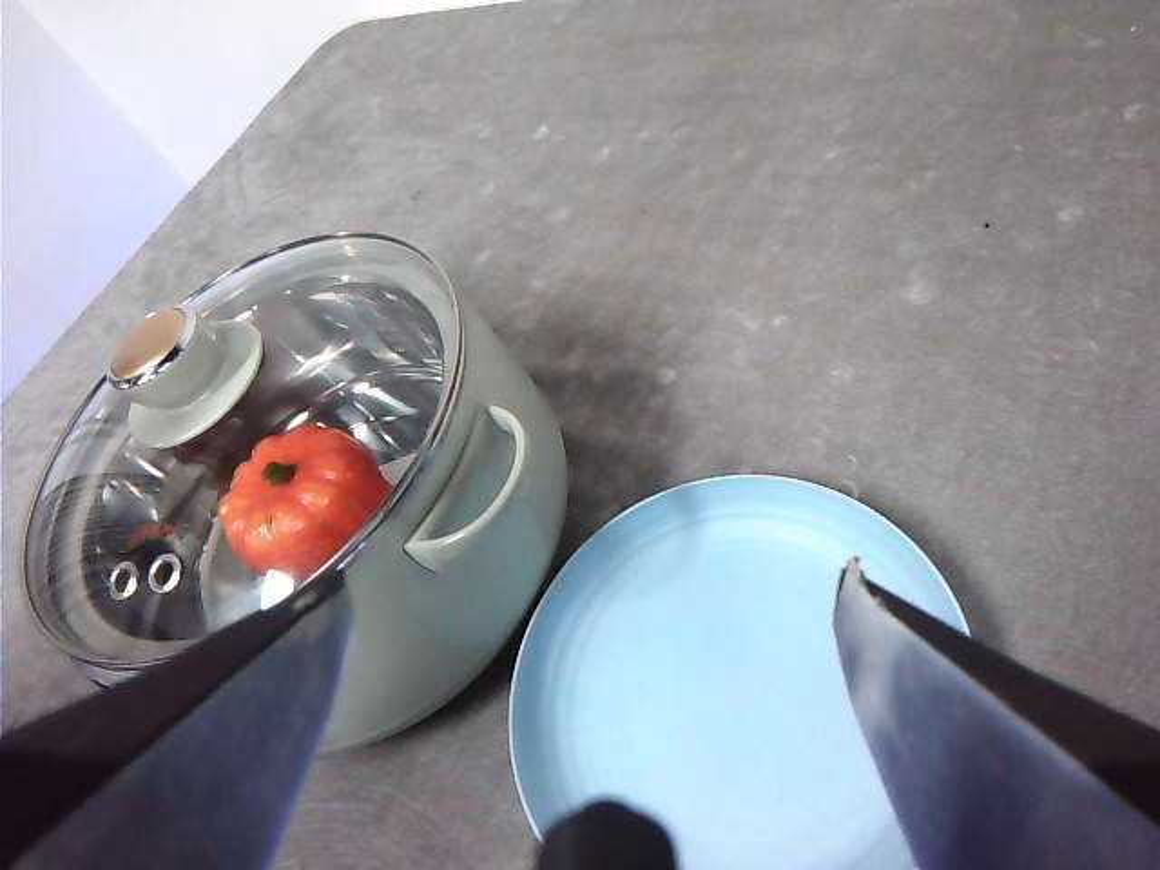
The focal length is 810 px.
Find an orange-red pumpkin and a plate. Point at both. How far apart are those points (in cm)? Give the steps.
Orange-red pumpkin: at (299, 501), depth ≈ 39.0 cm
Plate: at (725, 671), depth ≈ 37.0 cm
Gap across the image ≈ 21.3 cm
Depth gap = 39.0 - 37.0 = 2.0 cm
Distance = √(gap across the image² + depth gap²) = √(21.3² + 2.0²) = 21.4 cm
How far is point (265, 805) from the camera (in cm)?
10.2
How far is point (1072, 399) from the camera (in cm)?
38.2
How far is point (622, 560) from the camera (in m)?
0.41
